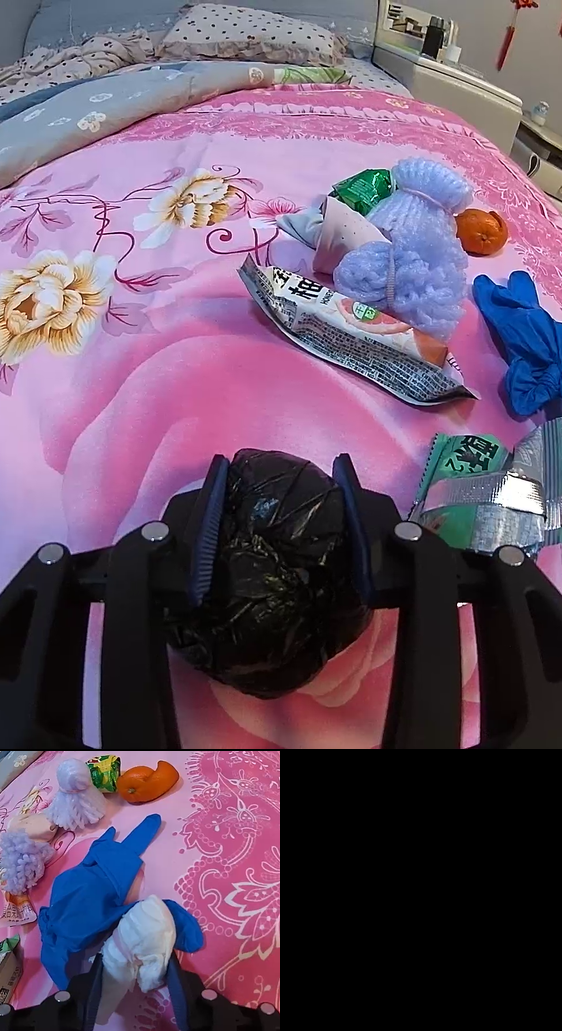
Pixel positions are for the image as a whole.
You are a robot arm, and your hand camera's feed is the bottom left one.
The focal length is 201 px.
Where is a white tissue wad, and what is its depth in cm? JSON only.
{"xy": [143, 941], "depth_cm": 10.8}
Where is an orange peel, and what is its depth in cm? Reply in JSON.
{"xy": [147, 779], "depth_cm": 16.2}
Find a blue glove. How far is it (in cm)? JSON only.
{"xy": [95, 889], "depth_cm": 13.5}
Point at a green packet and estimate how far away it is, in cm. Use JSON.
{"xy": [104, 772], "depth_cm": 18.7}
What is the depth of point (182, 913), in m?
0.12
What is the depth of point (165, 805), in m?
0.17
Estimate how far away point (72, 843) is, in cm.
20.9
